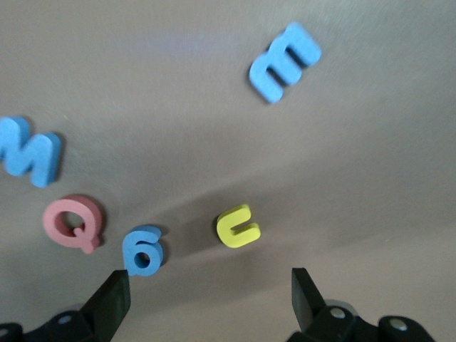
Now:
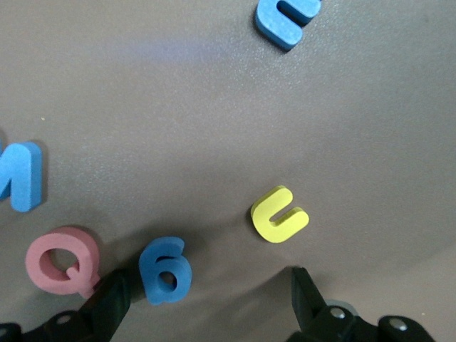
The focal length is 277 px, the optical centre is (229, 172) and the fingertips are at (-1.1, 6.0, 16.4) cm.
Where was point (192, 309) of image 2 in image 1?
[159, 283]
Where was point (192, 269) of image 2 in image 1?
[163, 254]
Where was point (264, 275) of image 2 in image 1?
[218, 269]
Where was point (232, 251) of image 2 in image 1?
[197, 246]
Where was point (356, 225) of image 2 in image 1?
[297, 245]
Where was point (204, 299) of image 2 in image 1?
[169, 277]
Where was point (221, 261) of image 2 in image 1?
[187, 252]
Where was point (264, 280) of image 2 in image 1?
[217, 273]
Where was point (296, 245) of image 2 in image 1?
[247, 252]
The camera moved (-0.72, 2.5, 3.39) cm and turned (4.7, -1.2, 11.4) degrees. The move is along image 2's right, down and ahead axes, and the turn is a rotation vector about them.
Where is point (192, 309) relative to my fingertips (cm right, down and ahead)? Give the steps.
In image 1: (159, 283)
Lens distortion: small
Corrected for the turn = (159, 283) rotated by (-4.7, 1.2, -11.4) degrees = (189, 321)
Parallax in y = 321 − 309 = 12 px
Pixels from centre = 321 − 172 = 149 px
Depth = (focal length × move down − pixels from centre × move ahead) ÷ parallax = (277 × 2.5 − 149 × 3.39) ÷ 12 = (692.5 − 505.11) ÷ 12 = 187.39 ÷ 12 = 15.6 cm
Right of the camera = (x − centre x) × depth ÷ focal length = (192 − 229) × 15.6 ÷ 277 = -2.1 cm
Down from the camera = (y − centre y) × depth ÷ focal length = (309 − 172) × 15.6 ÷ 277 = 7.7 cm
From the fingertips = (right, down, depth) − fingertips = (-2.1, 7.7, 15.6) − (-1.1, 6.0, 16.4) = (-1.0, 1.7, -0.8) cm
Would the fingertips close on that exact spot? maybe
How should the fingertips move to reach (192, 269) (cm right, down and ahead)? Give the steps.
In image 1: (163, 254)
Lens distortion: small
Corrected for the turn = (163, 254) rotated by (-4.7, 1.2, -11.4) degrees = (187, 290)
Parallax in y = 290 − 269 = 21 px
Pixels from centre = 290 − 172 = 118 px
Depth = (focal length × move down − pixels from centre × move ahead) ÷ parallax = (277 × 2.5 − 118 × 3.39) ÷ 21 = (692.5 − 400.02) ÷ 21 = 292.48 ÷ 21 = 13.9 cm
Right of the camera = (x − centre x) × depth ÷ focal length = (192 − 229) × 13.9 ÷ 277 = -1.9 cm
Down from the camera = (y − centre y) × depth ÷ focal length = (269 − 172) × 13.9 ÷ 277 = 4.9 cm
From the fingertips = (right, down, depth) − fingertips = (-1.9, 4.9, 13.9) − (-1.1, 6.0, 16.4) = (-0.8, -1.1, -2.5) cm
Would the fingertips close on that exact spot? maybe
